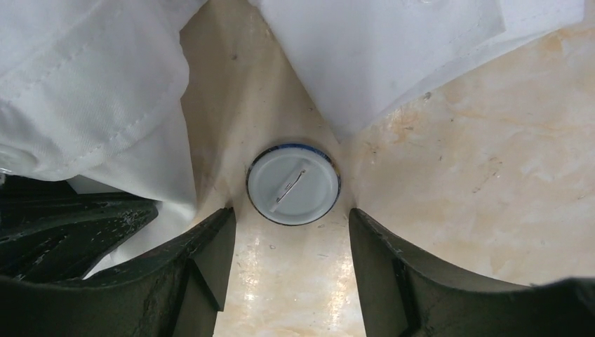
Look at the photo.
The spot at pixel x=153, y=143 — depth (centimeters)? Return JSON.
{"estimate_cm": 8.7}
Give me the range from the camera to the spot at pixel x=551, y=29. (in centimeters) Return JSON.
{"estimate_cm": 10.5}
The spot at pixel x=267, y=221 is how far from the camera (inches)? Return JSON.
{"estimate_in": 6.0}
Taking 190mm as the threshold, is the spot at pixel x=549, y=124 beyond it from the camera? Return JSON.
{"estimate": false}
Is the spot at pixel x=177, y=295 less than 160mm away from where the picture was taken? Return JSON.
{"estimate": true}
